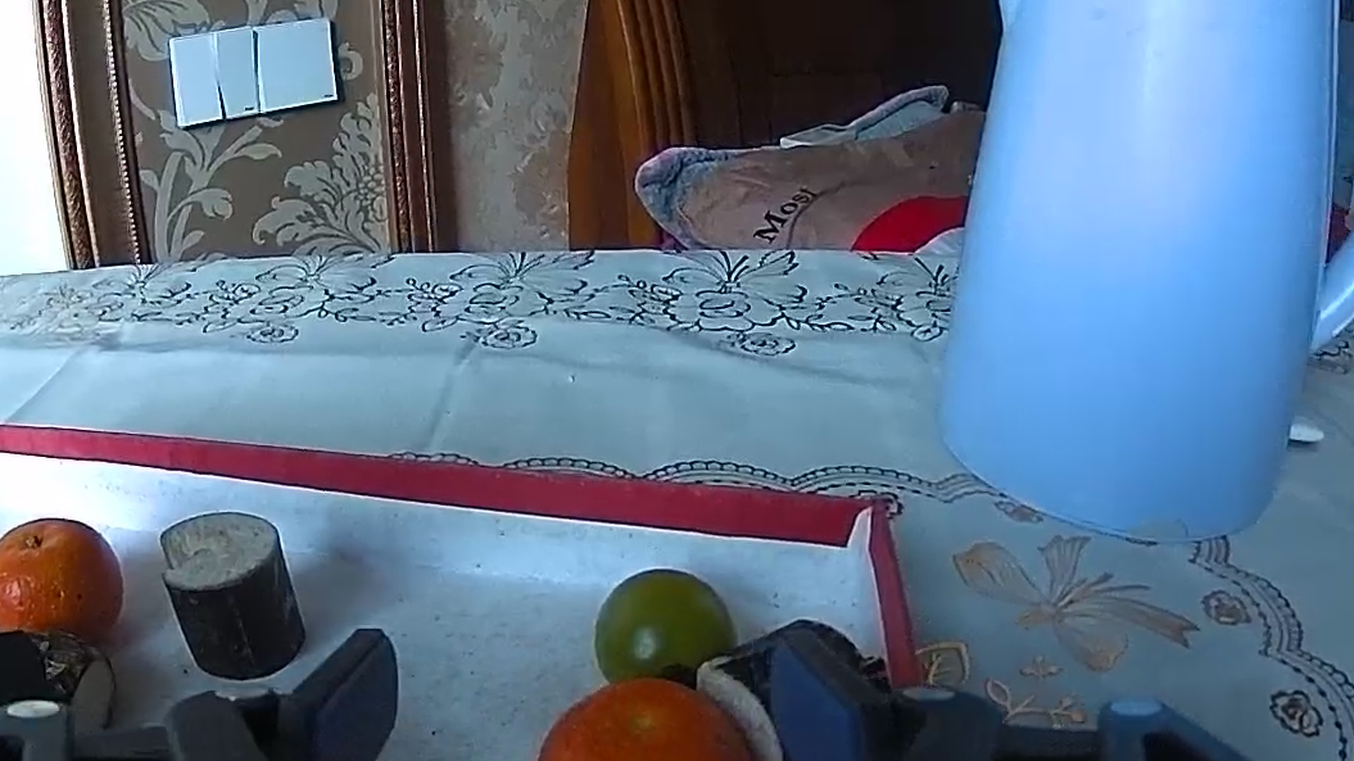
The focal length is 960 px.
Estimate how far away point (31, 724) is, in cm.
7.7
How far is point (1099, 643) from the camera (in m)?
0.240
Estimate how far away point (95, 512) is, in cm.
30.0
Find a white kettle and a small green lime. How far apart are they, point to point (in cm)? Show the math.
White kettle: pixel (1150, 288), depth: about 26.9 cm
Small green lime: pixel (659, 619), depth: about 21.8 cm
Difference across the image: about 18.8 cm
Depth difference = 26.9 - 21.8 = 5.1 cm
Total distance = sqrt(difference across the image^2 + depth difference^2) = sqrt(18.8^2 + 5.1^2) = 19.5 cm
